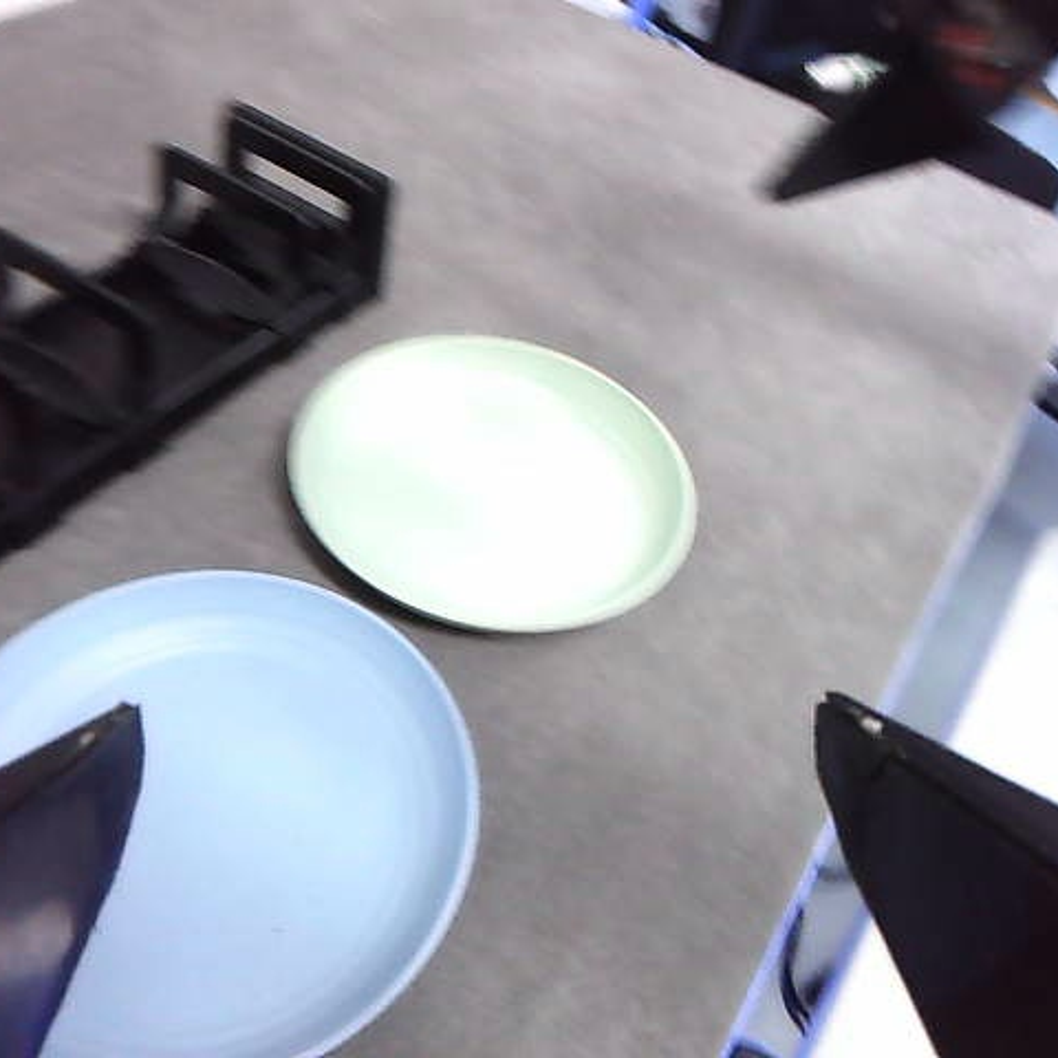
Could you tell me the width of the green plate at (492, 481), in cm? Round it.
21 cm
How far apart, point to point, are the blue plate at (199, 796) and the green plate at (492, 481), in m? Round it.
0.22 m
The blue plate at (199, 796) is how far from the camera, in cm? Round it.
38 cm
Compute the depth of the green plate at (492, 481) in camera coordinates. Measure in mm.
519 mm
